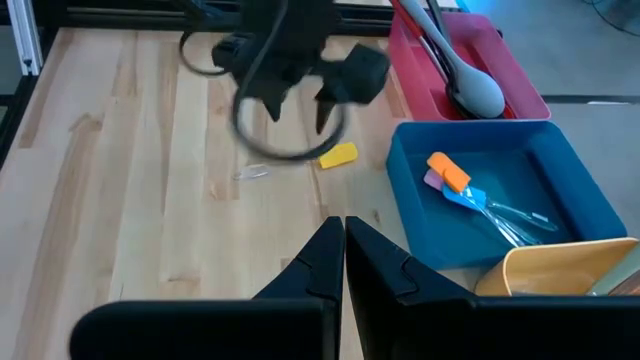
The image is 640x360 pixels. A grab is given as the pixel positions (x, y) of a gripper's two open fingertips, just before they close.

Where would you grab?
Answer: [[432, 205], [477, 184]]

